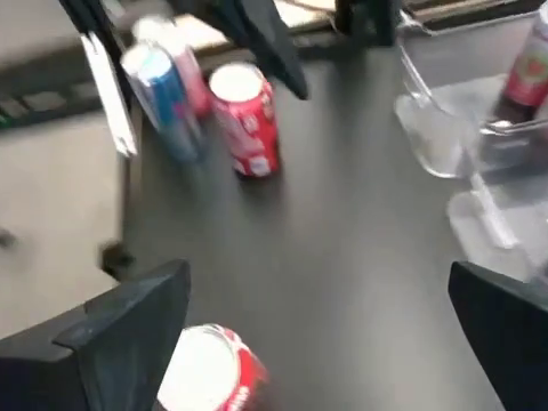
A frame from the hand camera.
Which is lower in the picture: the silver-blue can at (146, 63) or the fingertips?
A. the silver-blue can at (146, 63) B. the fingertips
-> B. the fingertips
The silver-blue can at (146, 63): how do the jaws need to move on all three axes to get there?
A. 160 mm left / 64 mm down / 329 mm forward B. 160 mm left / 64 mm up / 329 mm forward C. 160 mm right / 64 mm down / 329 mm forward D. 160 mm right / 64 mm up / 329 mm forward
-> B. 160 mm left / 64 mm up / 329 mm forward
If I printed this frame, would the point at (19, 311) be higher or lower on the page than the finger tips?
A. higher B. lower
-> B. lower
